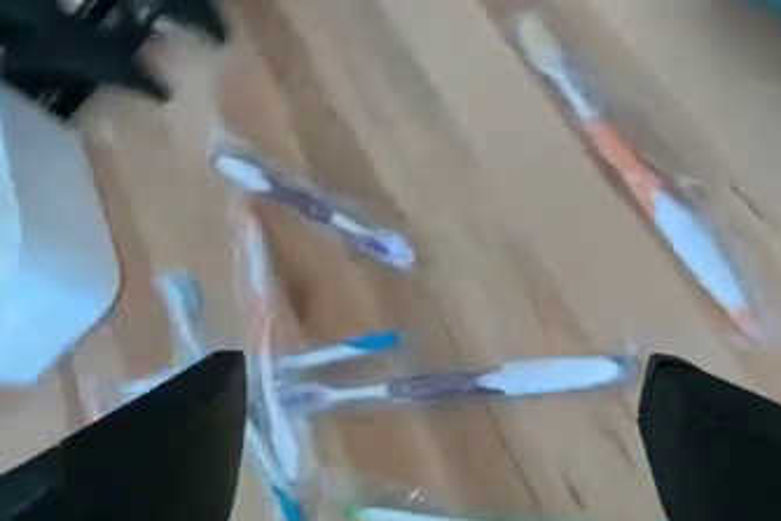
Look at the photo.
Along the approach vector, what's the offset from the TCP to the toothbrush at (683, 230)? No need to be exact.
Answer:
197 mm.
Gripper needs to go left or right to reach the toothbrush at (683, 230)?
Answer:
Right.
